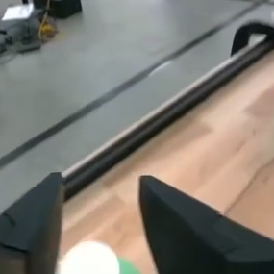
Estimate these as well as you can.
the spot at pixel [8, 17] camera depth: 291.5 centimeters
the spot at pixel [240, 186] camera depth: 37.7 centimeters
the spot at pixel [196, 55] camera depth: 232.2 centimeters
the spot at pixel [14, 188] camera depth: 149.1 centimeters
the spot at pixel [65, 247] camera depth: 32.2 centimeters
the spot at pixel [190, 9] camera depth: 295.2 centimeters
